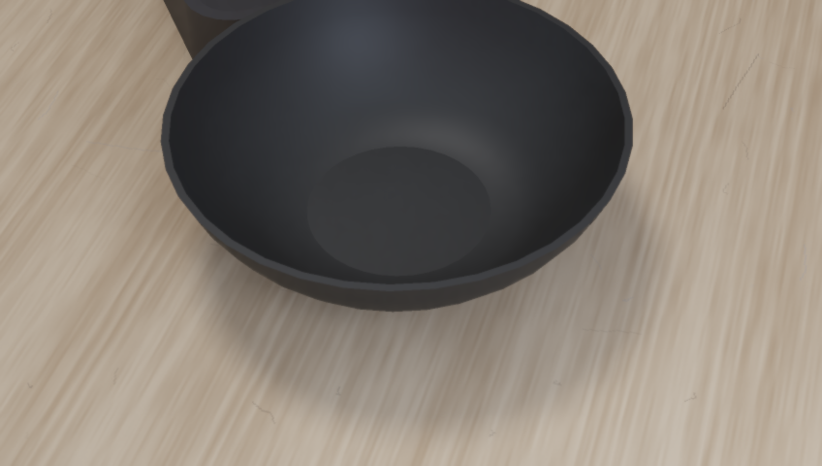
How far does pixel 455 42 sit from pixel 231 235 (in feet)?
0.45

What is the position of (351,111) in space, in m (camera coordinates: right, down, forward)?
(-0.025, -0.051, 0.587)

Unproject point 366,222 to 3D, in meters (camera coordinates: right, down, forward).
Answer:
(-0.017, -0.004, 0.550)

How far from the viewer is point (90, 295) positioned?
0.53 metres

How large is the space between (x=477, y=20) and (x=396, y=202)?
3.36 inches

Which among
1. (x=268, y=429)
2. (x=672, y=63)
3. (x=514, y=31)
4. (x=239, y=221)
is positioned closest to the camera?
(x=268, y=429)

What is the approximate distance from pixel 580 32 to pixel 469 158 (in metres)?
0.10

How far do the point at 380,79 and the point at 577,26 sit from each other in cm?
10.8

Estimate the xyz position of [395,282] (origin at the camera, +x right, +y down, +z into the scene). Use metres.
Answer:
(-0.006, 0.019, 0.527)

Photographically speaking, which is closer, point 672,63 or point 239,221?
point 239,221

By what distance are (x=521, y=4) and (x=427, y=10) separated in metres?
0.04

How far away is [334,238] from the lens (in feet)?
1.79

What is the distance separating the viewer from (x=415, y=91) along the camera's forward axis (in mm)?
589

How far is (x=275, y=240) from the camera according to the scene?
0.54m

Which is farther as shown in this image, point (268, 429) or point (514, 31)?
point (514, 31)

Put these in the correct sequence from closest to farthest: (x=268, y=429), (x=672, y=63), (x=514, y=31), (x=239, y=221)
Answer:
(x=268, y=429)
(x=239, y=221)
(x=514, y=31)
(x=672, y=63)

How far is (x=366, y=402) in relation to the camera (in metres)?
0.49

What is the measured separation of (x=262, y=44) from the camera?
570 mm

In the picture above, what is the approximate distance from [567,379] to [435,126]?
0.450ft

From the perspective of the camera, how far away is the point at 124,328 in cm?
51.8

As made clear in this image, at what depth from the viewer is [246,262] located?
1.579 ft

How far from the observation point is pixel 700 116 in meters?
0.60

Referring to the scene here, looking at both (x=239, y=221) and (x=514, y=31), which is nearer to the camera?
(x=239, y=221)
